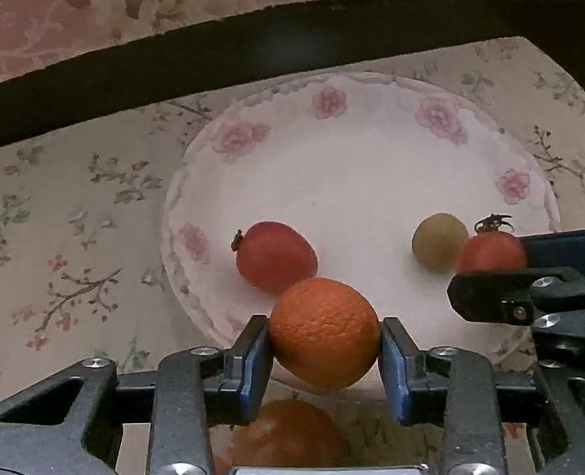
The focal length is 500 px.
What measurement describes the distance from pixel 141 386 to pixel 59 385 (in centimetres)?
1.9

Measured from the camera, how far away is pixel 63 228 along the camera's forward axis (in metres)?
0.257

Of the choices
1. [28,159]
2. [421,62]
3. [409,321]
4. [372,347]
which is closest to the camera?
[372,347]

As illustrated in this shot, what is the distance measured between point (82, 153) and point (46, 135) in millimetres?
35

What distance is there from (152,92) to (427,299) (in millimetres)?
210

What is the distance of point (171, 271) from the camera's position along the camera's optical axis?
202 mm

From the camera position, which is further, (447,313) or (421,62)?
(421,62)

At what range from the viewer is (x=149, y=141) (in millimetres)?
293

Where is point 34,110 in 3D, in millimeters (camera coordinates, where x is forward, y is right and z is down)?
(283, -167, -79)

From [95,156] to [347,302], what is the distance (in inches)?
8.34

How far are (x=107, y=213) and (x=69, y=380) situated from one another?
18.9 cm

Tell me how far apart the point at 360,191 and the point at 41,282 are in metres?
0.175

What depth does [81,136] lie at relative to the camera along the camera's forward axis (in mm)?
295

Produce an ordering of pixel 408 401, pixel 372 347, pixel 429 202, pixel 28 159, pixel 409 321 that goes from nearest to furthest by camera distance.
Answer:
pixel 408 401
pixel 372 347
pixel 409 321
pixel 429 202
pixel 28 159

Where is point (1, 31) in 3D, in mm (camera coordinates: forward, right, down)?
(240, -175, -118)

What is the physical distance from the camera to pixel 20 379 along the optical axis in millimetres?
207

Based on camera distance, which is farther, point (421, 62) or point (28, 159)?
point (421, 62)

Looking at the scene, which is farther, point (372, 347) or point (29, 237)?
point (29, 237)

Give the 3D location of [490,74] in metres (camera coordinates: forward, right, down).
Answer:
(0.319, 0.139, -0.115)

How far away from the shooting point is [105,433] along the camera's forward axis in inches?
3.21

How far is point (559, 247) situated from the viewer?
16.9cm

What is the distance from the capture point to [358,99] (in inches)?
10.79

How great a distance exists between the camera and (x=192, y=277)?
20.6cm
